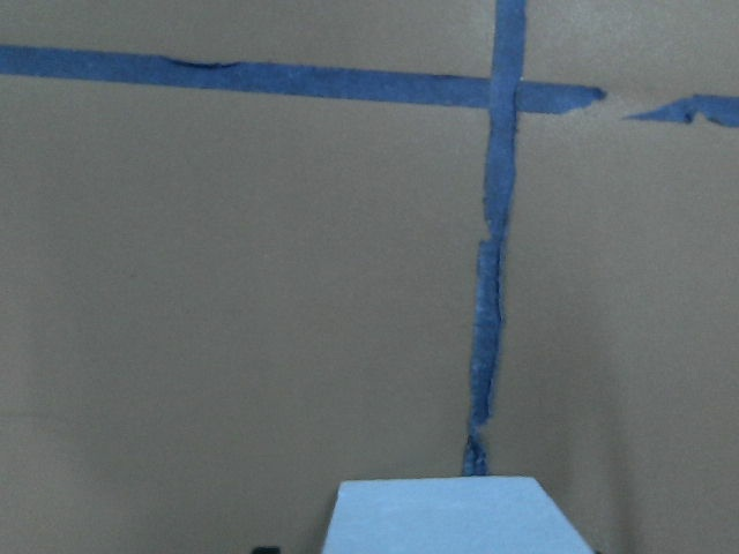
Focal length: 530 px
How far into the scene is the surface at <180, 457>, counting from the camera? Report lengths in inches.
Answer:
7
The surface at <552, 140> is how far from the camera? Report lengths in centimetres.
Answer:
17
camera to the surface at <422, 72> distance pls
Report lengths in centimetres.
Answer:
17
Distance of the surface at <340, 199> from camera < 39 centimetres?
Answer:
yes
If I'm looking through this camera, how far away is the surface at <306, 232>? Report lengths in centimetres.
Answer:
17
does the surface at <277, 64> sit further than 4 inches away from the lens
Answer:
yes
